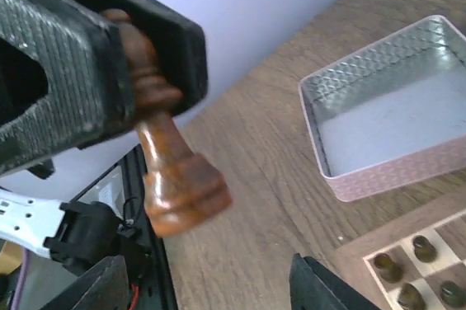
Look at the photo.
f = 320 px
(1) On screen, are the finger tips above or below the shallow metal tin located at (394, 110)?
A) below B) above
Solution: A
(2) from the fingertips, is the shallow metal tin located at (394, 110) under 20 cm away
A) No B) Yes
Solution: A
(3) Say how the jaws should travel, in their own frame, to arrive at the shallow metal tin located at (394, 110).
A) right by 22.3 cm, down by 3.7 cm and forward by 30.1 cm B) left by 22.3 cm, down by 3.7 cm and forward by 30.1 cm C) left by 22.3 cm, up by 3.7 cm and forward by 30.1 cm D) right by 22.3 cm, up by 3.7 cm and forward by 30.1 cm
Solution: A
